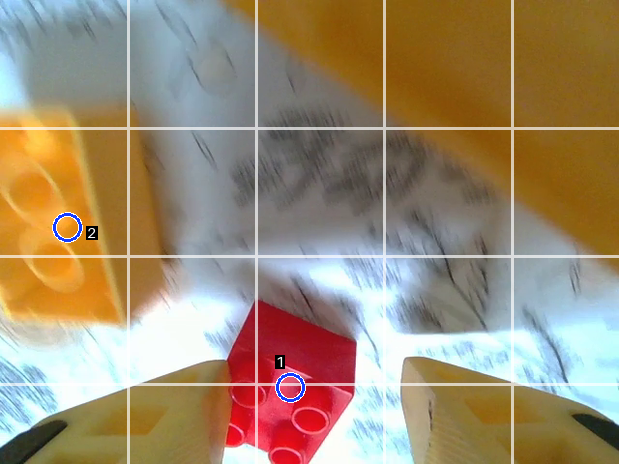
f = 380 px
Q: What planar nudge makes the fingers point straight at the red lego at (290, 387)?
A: 0.7 cm left, 0.3 cm down.
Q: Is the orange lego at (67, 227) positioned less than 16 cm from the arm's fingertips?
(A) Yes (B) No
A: (A)
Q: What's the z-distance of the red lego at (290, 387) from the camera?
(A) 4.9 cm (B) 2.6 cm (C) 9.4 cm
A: (C)
